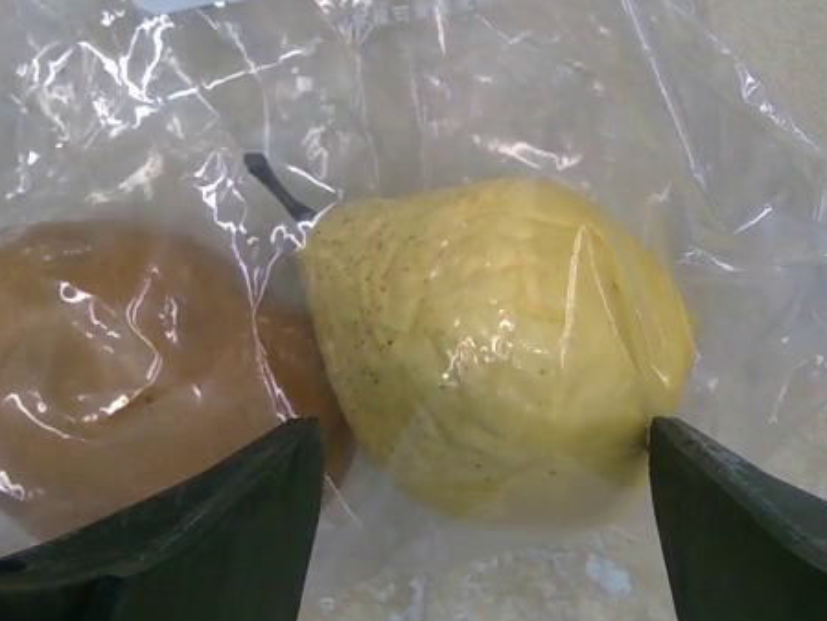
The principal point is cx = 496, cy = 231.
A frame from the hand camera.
Output the position of the yellow pear minus the position of the fingertips, along camera axes x right, y down, z forward, in mm. (3, -22, -10)
